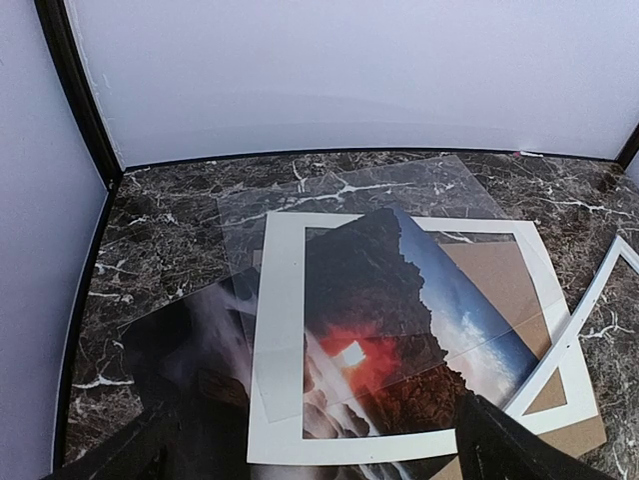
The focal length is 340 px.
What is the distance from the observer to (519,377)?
1.028 ft

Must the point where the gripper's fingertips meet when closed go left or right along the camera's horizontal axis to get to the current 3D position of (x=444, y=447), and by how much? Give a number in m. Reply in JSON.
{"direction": "right", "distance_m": 0.126}

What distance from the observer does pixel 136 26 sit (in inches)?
14.06

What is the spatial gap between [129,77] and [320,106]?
0.30 meters

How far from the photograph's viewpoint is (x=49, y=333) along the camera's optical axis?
0.32 m

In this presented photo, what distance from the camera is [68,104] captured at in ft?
1.29

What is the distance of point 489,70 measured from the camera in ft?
1.53

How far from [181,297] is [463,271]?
342mm

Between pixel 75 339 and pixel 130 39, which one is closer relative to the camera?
pixel 75 339

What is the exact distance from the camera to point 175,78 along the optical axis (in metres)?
0.43

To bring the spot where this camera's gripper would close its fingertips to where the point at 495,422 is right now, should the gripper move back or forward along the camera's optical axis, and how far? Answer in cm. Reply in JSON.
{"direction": "back", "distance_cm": 2.2}

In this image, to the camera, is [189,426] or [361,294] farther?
[361,294]

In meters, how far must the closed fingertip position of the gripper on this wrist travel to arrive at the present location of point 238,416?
0.24

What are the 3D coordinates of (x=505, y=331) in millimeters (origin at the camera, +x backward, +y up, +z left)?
(-348, -105, -228)

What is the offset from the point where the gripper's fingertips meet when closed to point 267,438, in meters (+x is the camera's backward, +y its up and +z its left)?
(-0.187, -0.127, 0.043)

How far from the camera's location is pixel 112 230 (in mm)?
425

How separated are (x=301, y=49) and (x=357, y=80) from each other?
0.328 ft

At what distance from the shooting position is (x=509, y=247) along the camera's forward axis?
42.8 centimetres

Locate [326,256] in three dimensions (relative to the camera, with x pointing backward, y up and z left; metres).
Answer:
(-0.409, -0.018, -0.019)

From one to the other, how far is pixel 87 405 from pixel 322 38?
0.54m

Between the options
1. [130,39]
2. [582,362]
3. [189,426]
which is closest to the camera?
[189,426]

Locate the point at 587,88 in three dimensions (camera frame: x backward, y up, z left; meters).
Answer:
(-0.490, 0.311, -0.563)

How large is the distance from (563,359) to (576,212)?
303mm

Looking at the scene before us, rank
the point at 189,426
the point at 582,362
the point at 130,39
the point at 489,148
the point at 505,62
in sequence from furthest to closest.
the point at 489,148
the point at 505,62
the point at 130,39
the point at 582,362
the point at 189,426

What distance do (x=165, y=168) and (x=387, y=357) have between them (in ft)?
1.40

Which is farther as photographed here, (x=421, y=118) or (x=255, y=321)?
(x=421, y=118)

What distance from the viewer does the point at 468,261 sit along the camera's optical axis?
1.350 feet
